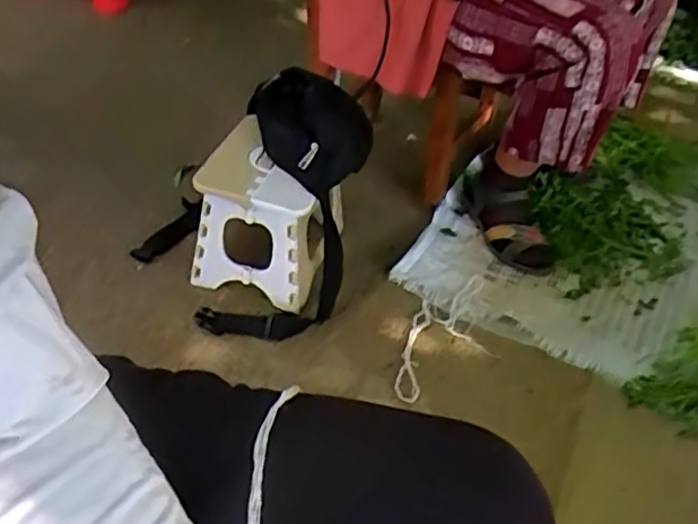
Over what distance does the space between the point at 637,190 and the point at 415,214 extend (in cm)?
45.6

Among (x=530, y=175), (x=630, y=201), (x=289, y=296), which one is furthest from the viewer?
(x=630, y=201)

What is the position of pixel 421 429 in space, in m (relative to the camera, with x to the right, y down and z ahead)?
(0.045, 0.104, 0.425)

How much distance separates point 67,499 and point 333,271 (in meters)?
0.783

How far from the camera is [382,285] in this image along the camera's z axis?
111.7cm

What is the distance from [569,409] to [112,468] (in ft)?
2.570

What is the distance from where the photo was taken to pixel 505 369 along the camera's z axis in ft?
3.298

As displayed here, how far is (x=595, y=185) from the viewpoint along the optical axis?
137.1cm

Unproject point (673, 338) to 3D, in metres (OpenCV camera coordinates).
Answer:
(0.530, 0.124, 1.114)

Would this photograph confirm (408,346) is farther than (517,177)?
No

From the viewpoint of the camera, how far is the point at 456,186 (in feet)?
4.293

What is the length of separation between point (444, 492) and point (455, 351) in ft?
2.060

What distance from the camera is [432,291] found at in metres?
1.116

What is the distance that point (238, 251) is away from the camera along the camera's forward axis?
1030 mm

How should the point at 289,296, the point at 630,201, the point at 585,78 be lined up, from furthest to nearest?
1. the point at 630,201
2. the point at 289,296
3. the point at 585,78

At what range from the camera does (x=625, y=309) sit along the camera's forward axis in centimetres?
112.7

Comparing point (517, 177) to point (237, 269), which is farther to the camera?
point (517, 177)

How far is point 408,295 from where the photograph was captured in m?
1.113

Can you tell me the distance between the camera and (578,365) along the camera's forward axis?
1.017 m

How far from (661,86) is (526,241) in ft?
2.642

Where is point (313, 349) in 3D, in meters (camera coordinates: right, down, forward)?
(-0.054, 0.133, 1.042)

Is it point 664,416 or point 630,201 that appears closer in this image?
point 664,416

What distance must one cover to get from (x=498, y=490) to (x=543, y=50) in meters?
0.736
